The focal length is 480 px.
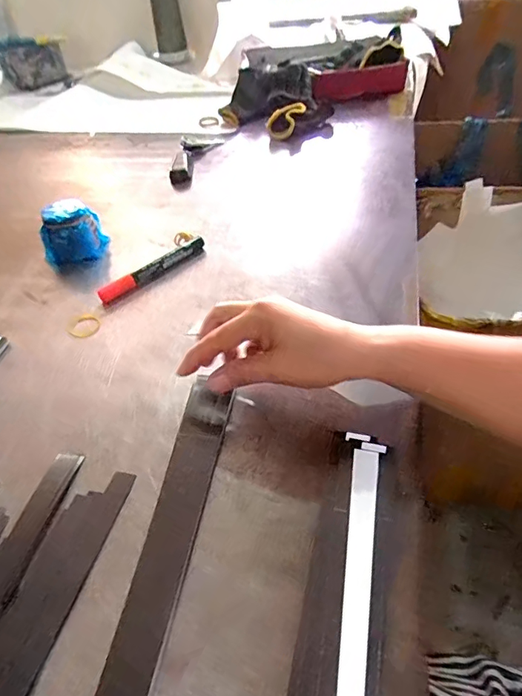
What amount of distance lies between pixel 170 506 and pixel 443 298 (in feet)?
3.710

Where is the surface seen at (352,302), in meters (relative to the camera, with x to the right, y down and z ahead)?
(0.093, -0.046, 0.484)

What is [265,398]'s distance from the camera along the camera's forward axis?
15.22 inches

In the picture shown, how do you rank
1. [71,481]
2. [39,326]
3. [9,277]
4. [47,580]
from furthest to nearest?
[9,277] > [39,326] > [71,481] > [47,580]

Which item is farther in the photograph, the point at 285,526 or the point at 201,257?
the point at 201,257

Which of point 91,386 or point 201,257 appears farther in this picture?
point 201,257

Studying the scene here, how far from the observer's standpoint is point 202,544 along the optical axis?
0.305 meters

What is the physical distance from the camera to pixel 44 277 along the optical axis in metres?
0.548

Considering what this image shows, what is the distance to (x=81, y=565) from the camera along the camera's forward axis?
30.1cm

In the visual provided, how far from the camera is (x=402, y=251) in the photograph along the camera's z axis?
52.8 centimetres

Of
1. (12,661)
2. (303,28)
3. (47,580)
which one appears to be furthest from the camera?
(303,28)

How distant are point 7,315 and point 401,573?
1.443ft

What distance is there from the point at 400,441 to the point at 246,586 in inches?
5.79

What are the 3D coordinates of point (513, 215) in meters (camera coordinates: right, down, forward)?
(0.577, -0.303, 1.090)

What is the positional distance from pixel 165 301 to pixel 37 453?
0.199 meters

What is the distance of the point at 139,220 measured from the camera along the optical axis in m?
0.630

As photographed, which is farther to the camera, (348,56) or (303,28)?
(303,28)

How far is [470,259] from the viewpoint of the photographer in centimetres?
119.4

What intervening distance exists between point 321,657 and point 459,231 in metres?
1.079

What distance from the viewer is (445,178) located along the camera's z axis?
1.742 metres

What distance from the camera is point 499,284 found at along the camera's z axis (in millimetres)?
1235

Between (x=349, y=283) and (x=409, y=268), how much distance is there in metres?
0.071

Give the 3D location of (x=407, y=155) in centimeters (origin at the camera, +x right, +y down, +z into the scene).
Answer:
(21.9, -28.7, 71.2)
